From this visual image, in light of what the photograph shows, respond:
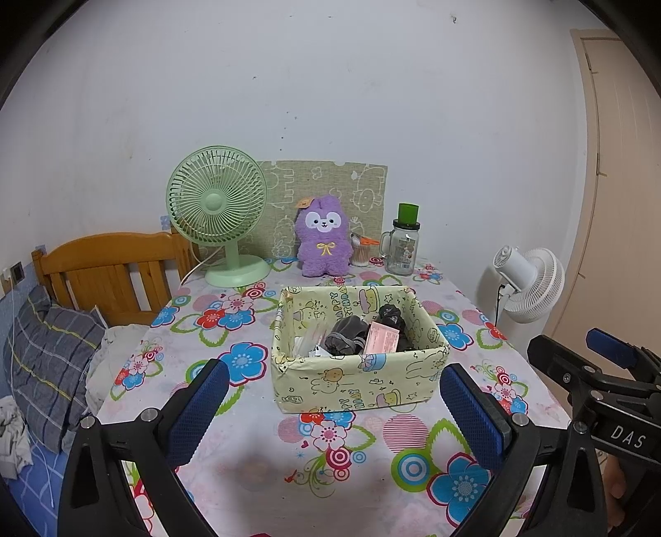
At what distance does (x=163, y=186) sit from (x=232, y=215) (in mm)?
360

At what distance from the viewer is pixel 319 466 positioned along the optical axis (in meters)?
0.225

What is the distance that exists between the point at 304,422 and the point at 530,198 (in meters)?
1.086

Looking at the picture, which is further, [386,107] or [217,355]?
[386,107]

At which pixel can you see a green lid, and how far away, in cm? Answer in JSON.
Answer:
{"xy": [408, 214], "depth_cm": 60.0}

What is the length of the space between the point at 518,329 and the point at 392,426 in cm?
122.3

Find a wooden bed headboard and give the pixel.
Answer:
(103, 273)

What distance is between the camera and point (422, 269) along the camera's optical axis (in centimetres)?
71.0

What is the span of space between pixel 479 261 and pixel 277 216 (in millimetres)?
737

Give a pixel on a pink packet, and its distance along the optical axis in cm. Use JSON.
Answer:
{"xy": [382, 339], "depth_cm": 31.0}

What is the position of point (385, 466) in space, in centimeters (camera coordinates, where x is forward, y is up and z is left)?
(22.3, -19.4, -5.7)

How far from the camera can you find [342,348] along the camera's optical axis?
312 millimetres

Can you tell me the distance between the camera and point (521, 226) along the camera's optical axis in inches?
31.37

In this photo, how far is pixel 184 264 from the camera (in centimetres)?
67.0

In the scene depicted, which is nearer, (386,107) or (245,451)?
(245,451)

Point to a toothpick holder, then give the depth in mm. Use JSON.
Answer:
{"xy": [360, 252], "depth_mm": 688}

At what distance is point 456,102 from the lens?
568 millimetres

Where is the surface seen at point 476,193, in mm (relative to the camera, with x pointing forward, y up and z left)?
(724, 323, -489)

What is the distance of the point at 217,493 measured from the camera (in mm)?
177

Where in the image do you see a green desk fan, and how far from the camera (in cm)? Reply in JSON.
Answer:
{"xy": [219, 215], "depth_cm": 45.4}

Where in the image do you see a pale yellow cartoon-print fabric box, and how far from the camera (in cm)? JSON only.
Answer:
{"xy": [360, 384], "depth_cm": 26.4}

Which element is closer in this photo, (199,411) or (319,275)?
(199,411)

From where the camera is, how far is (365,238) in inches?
26.33
